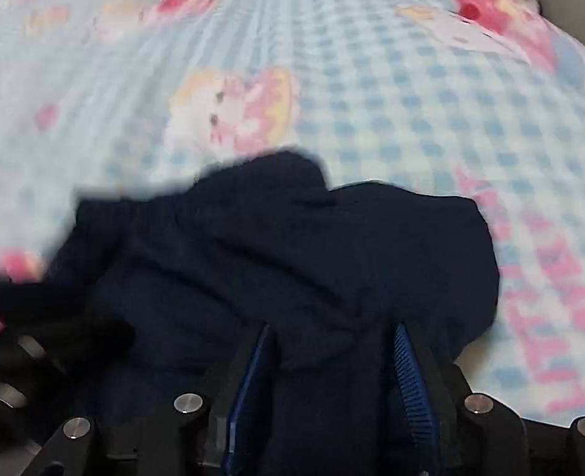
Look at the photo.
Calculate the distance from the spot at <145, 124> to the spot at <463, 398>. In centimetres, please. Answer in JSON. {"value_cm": 35}
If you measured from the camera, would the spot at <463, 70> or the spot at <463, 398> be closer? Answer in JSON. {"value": "spot at <463, 398>"}
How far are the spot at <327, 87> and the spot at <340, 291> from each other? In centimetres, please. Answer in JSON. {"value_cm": 26}
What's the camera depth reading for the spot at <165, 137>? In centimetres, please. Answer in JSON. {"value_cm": 33}
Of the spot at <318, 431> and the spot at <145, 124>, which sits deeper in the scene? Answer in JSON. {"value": "spot at <145, 124>"}
